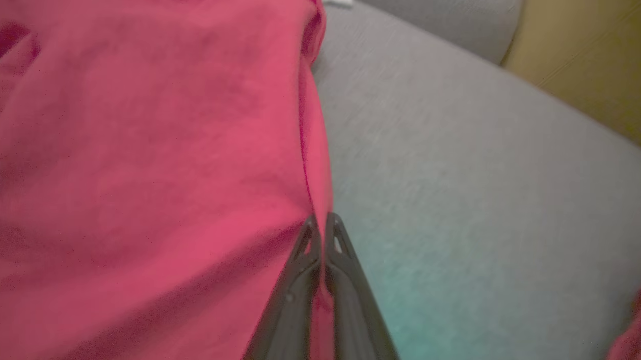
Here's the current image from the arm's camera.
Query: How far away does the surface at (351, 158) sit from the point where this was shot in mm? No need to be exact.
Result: 142 mm
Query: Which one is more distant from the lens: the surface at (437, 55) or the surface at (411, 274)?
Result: the surface at (437, 55)
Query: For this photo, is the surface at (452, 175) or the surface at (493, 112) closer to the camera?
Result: the surface at (452, 175)
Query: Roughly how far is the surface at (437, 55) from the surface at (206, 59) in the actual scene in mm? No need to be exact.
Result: 175 mm
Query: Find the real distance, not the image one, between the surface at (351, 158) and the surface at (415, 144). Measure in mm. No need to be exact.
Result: 44 mm
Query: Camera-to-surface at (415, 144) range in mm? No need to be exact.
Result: 155 mm
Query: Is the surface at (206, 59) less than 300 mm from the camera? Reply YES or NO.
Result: YES
